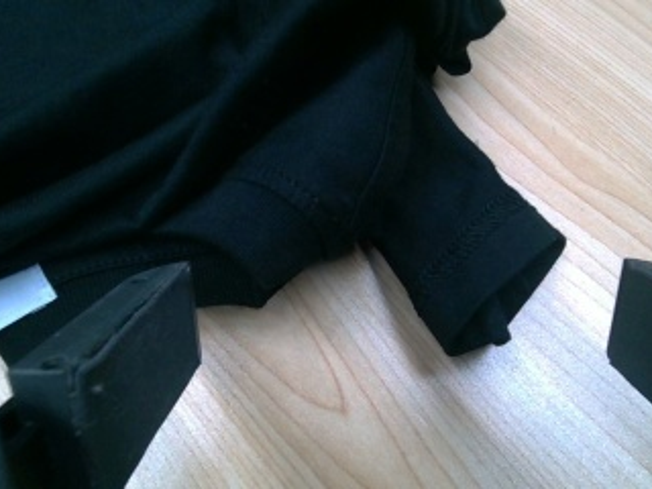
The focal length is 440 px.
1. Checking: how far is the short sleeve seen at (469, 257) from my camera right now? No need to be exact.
Approx. 12 cm
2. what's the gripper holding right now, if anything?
nothing
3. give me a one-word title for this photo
clothing
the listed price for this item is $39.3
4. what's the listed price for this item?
the listed price is $39.3.
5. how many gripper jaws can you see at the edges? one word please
two
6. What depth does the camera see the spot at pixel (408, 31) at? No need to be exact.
Approx. 12 cm
